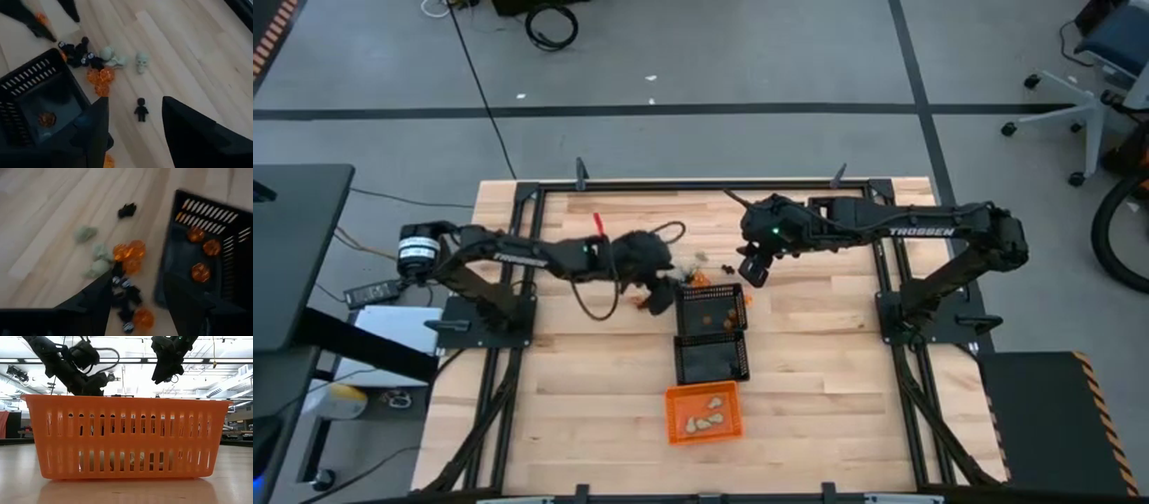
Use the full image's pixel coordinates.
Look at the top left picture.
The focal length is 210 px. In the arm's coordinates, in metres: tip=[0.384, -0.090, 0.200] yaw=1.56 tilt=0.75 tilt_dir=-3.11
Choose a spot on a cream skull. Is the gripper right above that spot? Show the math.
Cream skull: pixel (143, 63)
Spot straight below the gripper: (127, 137)
Error right in the image ≈ 0.026 m
Error up in the image ≈ 0.109 m
Image right, in the arm's axes = (cos(yaw), sin(yaw)) = (cos(1.56), sin(1.56)) = (0.011, 1.000)
Image up, in the arm's axes = (-sin(yaw), cos(yaw)) = (-1.000, 0.011)
Move = error right × image right + error up × image up = 0.026 × (0.011, 1.000) + 0.109 × (-1.000, 0.011) = (-0.109, 0.027) m
New position = tip + move = (0.384, -0.090) + (-0.109, 0.027) = (0.275, -0.063) m
Length of the move = √((-0.109)² + 0.027²) = 0.112 m
Lined up (within 0.02 m)? 0.112 ≥ 0.02, so no
